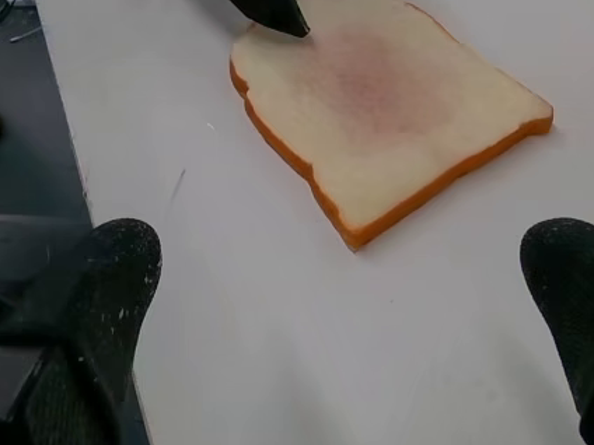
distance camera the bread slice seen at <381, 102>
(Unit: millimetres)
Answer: Approximately 246 mm.
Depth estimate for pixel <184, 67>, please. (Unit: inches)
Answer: Approximately 11.1 in.
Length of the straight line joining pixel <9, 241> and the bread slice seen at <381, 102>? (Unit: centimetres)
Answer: Approximately 29.5 cm.
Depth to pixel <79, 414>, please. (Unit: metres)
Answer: Approximately 0.070 m.
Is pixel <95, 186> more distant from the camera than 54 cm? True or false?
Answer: False.
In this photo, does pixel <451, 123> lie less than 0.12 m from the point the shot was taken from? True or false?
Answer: False.
